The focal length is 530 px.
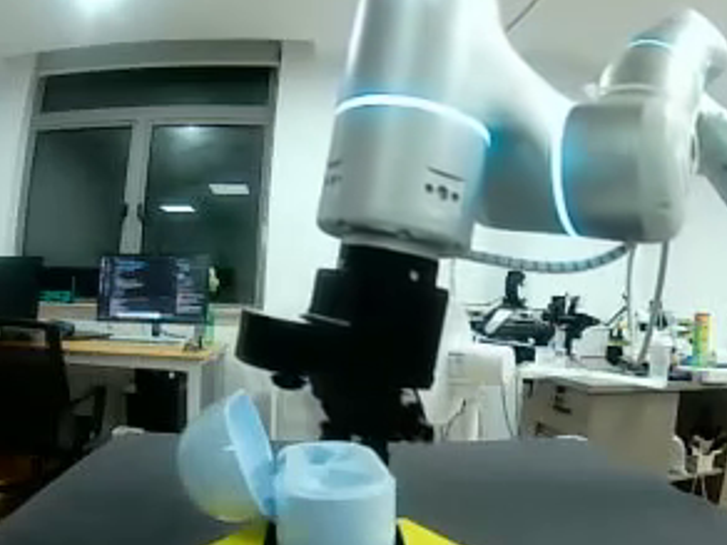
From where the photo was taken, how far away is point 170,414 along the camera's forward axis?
2.079 meters

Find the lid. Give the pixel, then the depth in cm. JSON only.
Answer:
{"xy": [222, 459], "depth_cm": 11.0}

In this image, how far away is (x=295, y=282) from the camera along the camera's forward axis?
278.3 cm

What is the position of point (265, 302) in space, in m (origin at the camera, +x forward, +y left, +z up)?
(2.762, 0.524, -0.156)

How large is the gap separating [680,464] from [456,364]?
108.0 centimetres

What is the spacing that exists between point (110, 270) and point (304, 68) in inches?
62.42

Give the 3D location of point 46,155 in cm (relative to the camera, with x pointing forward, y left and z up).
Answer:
(280.5, 196.7, 78.7)

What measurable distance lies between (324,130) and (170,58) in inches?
41.09

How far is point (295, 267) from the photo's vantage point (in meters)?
2.791

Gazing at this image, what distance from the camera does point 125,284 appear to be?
2224mm

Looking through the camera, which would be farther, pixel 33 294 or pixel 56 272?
pixel 56 272

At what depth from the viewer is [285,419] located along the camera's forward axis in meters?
2.280

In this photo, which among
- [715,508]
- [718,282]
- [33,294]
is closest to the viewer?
[715,508]

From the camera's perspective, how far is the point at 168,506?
409 millimetres

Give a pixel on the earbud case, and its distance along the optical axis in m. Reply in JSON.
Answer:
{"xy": [329, 521], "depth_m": 0.104}

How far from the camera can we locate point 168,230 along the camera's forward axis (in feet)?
9.361

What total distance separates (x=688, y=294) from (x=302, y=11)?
2.885m

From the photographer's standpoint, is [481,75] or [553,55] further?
[553,55]

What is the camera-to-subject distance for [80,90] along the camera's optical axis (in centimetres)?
284.1
